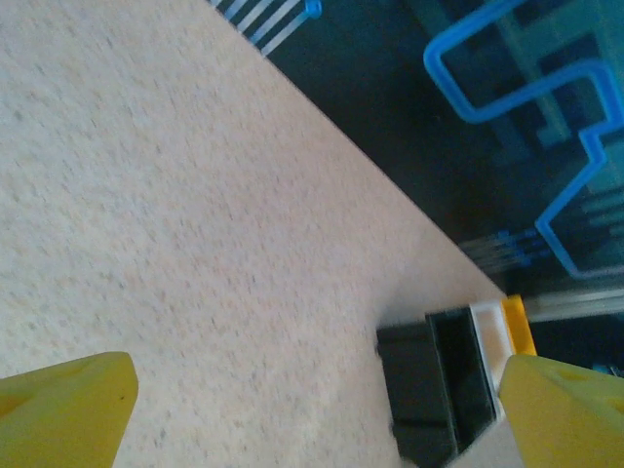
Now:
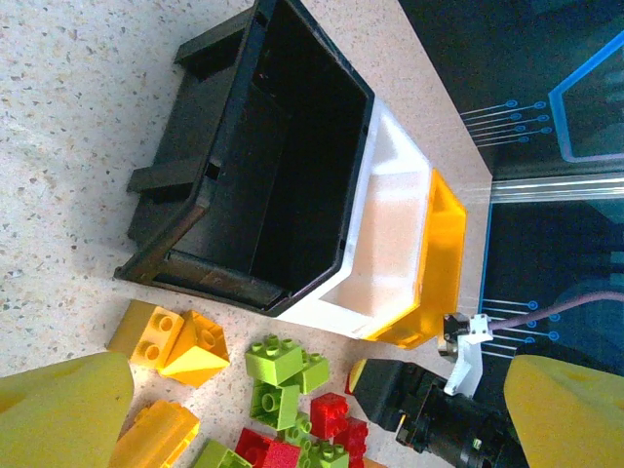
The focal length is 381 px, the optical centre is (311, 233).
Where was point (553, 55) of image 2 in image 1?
[526, 195]
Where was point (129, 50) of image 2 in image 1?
[155, 279]
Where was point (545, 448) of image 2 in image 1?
on the gripper
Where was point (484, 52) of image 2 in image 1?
[465, 198]
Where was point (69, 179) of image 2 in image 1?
hidden
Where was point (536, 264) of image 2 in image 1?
hidden
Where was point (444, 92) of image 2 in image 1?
[438, 232]
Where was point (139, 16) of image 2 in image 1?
[164, 250]
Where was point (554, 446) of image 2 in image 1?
on the gripper
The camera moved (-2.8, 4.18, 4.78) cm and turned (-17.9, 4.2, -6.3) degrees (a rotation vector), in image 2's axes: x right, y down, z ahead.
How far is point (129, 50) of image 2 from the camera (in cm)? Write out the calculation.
Same point in image 1: (155, 279)
Lens distortion: small
Without the rotation = (155, 279) rotated by (17.9, -4.2, 6.3) degrees = (120, 138)
Parallax in y = 138 - 50 = 88 px
Pixels from centre = 138 - 233 = -95 px
Depth = (focal length × move down - pixels from centre × move ahead) / parallax = (381 × 4.18 - (-95) × 4.78) / 88 = (1592.58 - (-454.1)) / 88 = 2046.68 / 88 = 23.3 cm
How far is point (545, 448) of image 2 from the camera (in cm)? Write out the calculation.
Same point in image 1: it moves with the camera, so can't triangulate
Depth by eye ≈ 7.8 cm
